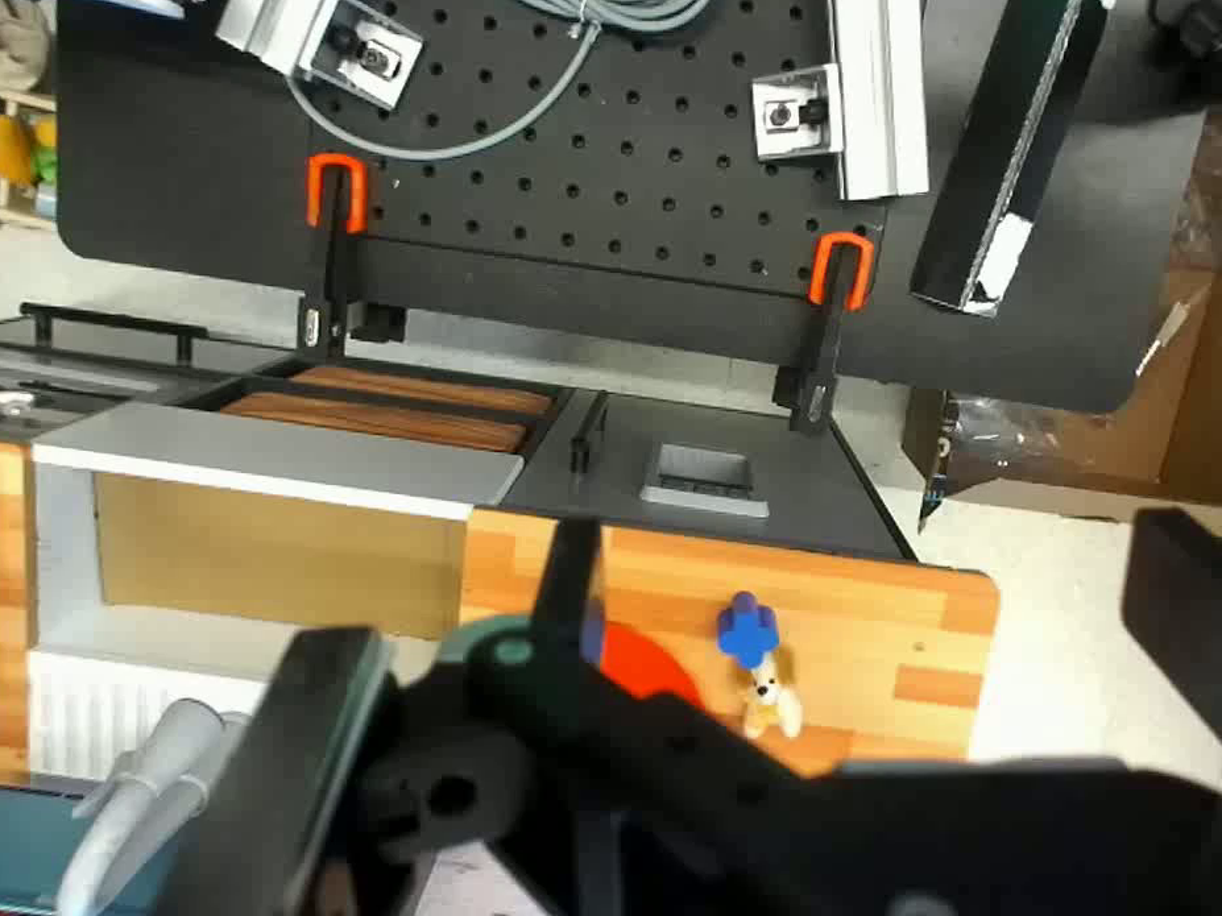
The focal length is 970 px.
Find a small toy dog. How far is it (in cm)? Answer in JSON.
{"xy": [773, 700], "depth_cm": 68.5}
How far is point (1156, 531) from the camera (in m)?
0.15
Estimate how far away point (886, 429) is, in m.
1.24
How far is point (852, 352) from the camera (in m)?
0.55
